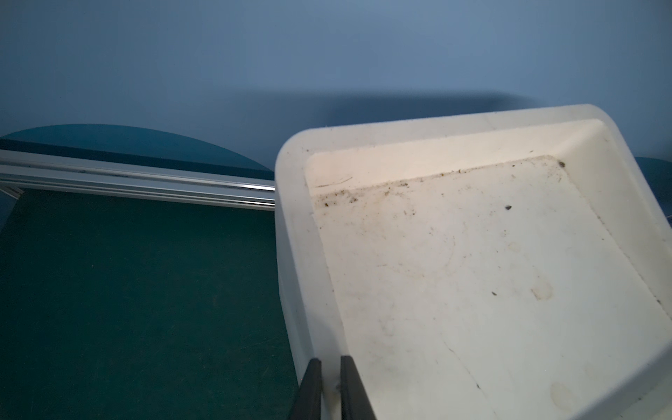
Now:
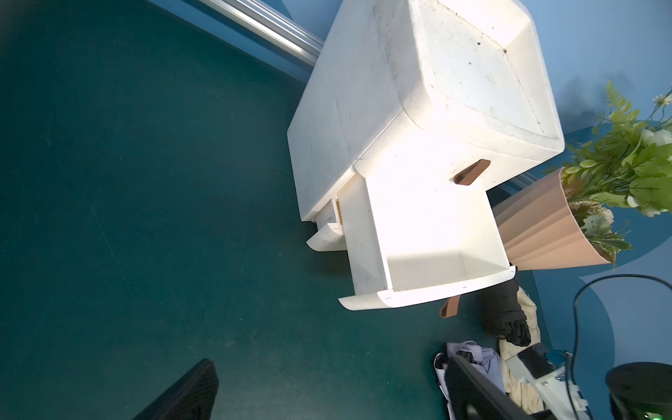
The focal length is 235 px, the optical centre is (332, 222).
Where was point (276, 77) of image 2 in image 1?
[264, 222]
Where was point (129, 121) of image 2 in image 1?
[110, 361]
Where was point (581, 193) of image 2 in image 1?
out of view
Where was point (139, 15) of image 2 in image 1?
[119, 220]
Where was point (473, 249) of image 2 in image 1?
out of view
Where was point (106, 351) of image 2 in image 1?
out of view
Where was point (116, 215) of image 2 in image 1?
out of view
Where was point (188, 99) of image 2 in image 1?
[169, 302]
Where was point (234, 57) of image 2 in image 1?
[216, 221]
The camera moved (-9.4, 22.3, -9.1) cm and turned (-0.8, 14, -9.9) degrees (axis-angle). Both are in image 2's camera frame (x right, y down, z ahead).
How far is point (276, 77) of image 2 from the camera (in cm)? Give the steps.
In image 1: (264, 222)
Lens distortion: small, but non-square pixels can throw off triangulation
Estimated depth ≈ 43.8 cm
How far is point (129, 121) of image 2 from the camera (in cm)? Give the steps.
In image 1: (110, 361)
Lens distortion: small, but non-square pixels can throw off triangulation
Estimated depth ≈ 30.1 cm
